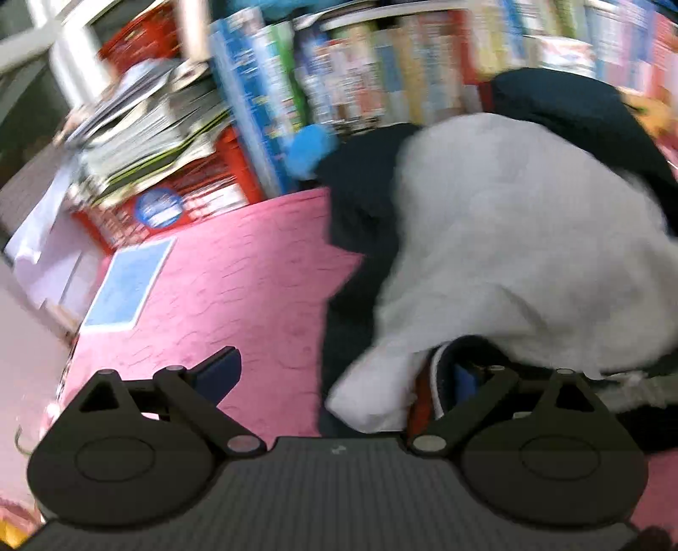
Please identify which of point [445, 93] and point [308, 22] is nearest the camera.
point [308, 22]
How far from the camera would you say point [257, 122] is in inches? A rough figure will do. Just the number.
14
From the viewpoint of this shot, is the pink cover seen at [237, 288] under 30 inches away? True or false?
True
